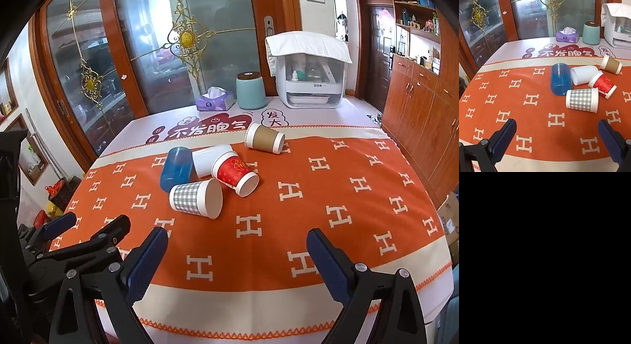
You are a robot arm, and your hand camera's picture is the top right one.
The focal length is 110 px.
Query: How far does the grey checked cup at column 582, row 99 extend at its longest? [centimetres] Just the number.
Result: 8.8
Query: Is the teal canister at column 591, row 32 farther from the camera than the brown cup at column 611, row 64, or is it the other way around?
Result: teal canister
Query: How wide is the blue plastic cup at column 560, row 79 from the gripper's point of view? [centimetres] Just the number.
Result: 6.7
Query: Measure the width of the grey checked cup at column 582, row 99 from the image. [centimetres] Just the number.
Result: 6.0
